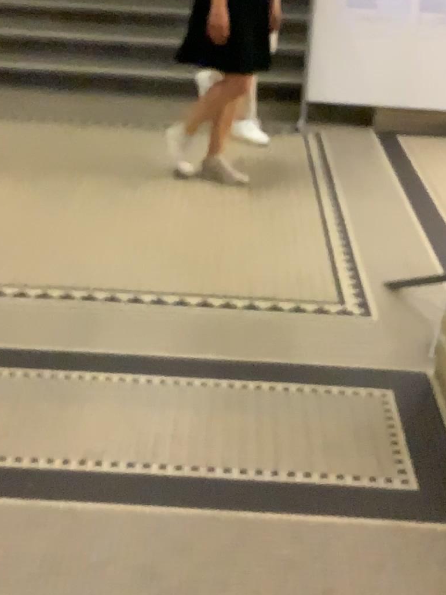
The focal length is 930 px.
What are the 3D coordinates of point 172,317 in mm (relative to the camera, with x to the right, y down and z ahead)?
(-168, 66, 3153)

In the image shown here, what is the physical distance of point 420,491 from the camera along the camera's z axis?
2352mm

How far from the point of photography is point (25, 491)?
89.7 inches

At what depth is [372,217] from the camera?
162 inches

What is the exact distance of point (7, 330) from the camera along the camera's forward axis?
300cm

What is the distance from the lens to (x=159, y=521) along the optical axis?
2208mm

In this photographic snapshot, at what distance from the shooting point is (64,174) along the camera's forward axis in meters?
4.46

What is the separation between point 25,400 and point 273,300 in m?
1.02

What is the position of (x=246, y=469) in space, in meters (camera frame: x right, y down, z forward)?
(0.06, 0.43, 2.41)

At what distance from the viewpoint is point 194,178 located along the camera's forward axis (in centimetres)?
446

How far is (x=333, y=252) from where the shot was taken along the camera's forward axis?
12.2ft

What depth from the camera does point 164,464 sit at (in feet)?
7.90

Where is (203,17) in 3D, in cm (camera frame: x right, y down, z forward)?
(-9, -126, 411)

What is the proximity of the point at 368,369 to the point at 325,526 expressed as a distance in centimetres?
76
